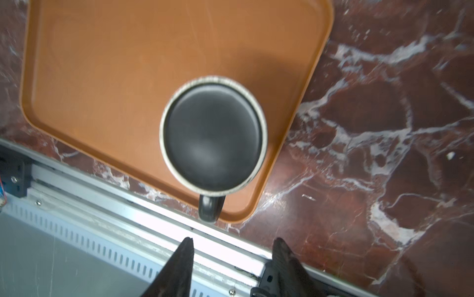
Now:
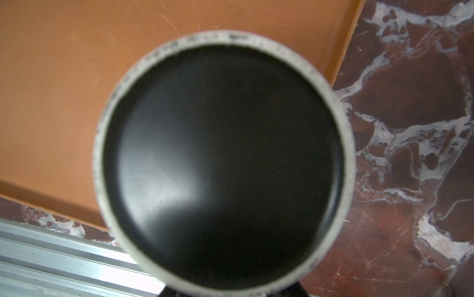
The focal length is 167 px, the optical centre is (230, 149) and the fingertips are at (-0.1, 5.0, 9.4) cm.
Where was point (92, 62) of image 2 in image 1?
[150, 73]
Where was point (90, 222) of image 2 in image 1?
[136, 177]
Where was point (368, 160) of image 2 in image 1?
[331, 154]
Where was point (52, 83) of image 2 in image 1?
[125, 85]
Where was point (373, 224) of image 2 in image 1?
[334, 204]
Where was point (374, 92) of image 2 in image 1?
[336, 105]
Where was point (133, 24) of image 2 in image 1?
[178, 51]
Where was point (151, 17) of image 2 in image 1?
[189, 48]
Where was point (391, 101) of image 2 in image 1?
[348, 113]
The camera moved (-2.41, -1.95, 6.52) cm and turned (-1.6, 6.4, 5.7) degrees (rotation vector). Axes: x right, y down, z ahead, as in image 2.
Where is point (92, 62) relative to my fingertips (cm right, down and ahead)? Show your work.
Same point in image 1: (150, 73)
Lens distortion: small
Without the rotation = (150, 73) rotated by (1.6, -6.4, -5.7) degrees = (116, 72)
Parallax in x = 116 - 92 = 24 px
Pixels from centre = 116 - 230 = -114 px
Depth = (focal length * move right - pixels from centre * move ahead) / parallax = (167 * (-2.41) - (-114) * 6.52) / 24 = (-402.47 - (-743.28)) / 24 = 340.81 / 24 = 14.2 cm
Right of the camera ≈ -11.8 cm
Down from the camera ≈ -7.0 cm
Offset = (right, down, depth) - fingertips = (-11.8, -7.0, 14.2) - (-0.1, 5.0, 9.4) = (-11.7, -12.0, 4.8) cm
Between the fingers? no
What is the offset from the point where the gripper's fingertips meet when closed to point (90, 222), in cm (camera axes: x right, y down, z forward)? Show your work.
Same point in image 1: (136, 177)
Lens distortion: small
Without the rotation = (136, 177) rotated by (1.6, -6.4, -5.7) degrees = (114, 185)
Parallax in y = 185 - 222 = -37 px
Pixels from centre = 185 - 149 = 36 px
Depth = (focal length * move down - pixels from centre * move ahead) / parallax = (167 * (-1.95) - 36 * 6.52) / (-37) = (-325.65 - 234.72) / (-37) = -560.37 / (-37) = 15.1 cm
Right of the camera ≈ -12.7 cm
Down from the camera ≈ 6.2 cm
Offset = (right, down, depth) - fingertips = (-12.7, 6.2, 15.1) - (-0.1, 5.0, 9.4) = (-12.6, 1.2, 5.7) cm
Between the fingers? no
